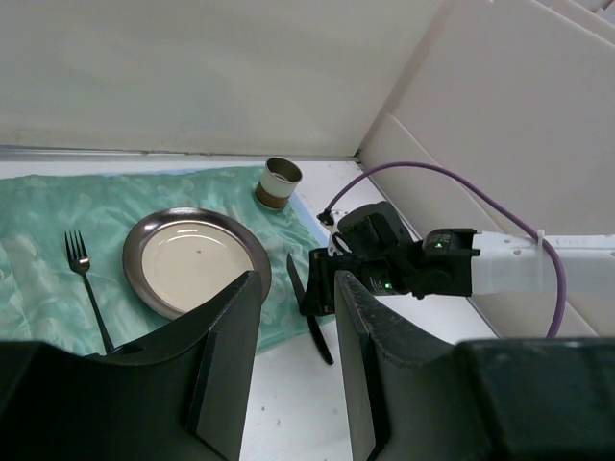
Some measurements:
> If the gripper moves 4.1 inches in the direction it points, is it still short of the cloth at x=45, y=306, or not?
Yes.
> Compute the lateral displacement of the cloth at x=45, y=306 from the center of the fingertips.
Left by 30.8 centimetres.
